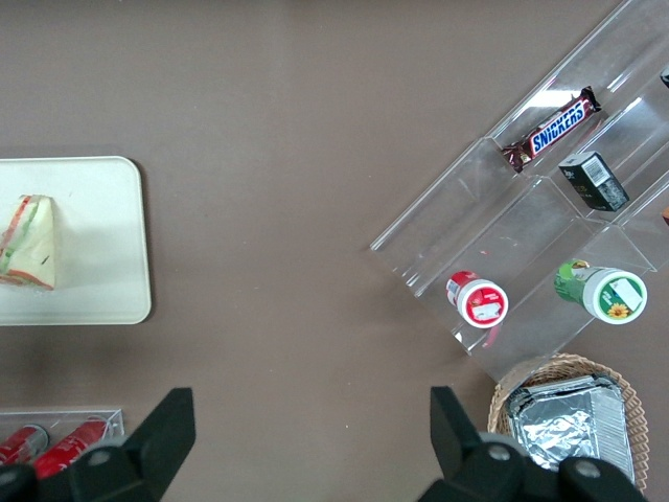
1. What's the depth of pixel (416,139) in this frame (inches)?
23.4
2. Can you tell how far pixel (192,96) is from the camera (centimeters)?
59.5
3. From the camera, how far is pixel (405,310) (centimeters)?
63.2
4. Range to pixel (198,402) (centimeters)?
66.6
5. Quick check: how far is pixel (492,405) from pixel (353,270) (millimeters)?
272
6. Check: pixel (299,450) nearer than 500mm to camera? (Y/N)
N
